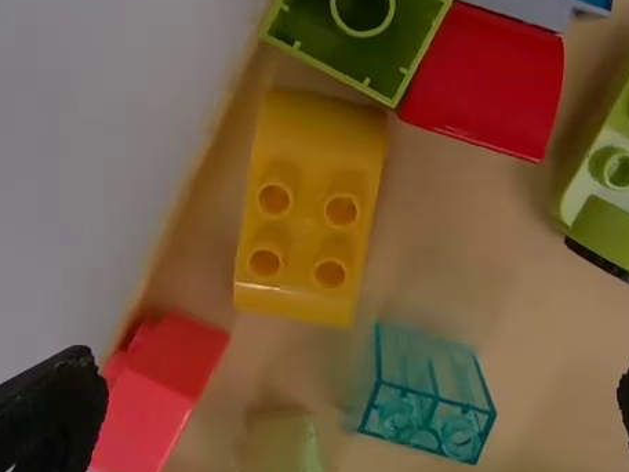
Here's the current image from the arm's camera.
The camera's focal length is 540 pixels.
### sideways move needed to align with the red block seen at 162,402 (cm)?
5.0 cm left to line up with the red block seen at 162,402.

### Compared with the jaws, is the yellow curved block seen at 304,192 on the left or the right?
Pretty sure it's left.

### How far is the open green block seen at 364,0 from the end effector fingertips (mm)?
The gap is 78 mm.

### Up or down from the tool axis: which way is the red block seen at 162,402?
For pointing at the red block seen at 162,402, the required vertical shift in gripper coordinates is down.

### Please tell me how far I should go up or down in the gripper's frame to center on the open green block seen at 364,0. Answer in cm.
In the tool frame, the vertical correction needed to align with the open green block seen at 364,0 is 5.7 cm up.

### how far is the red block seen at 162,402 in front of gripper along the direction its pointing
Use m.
Still 0.027 m.

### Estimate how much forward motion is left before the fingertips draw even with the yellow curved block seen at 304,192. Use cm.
Around 4.8 cm forward.

